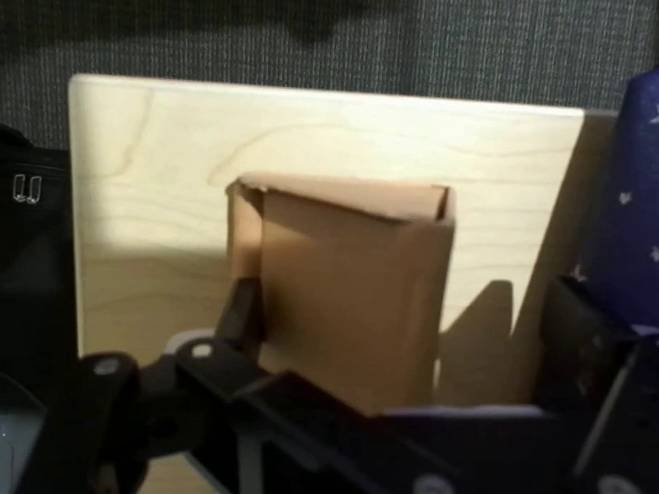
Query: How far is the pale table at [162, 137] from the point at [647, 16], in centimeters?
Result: 105.1
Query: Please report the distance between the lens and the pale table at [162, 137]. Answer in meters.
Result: 0.156
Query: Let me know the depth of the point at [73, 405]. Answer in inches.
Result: 3.6
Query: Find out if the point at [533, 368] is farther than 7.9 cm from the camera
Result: yes
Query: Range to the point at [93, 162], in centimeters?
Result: 15.5
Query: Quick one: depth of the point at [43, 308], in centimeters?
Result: 66.7
